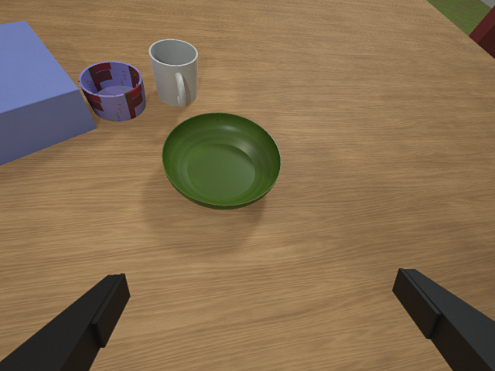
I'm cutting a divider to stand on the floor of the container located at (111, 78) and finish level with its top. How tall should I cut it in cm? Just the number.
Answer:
4
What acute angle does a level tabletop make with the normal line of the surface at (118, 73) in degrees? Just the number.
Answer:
2
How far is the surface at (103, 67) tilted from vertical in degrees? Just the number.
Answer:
2
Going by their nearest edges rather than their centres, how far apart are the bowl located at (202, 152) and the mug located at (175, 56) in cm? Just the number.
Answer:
4
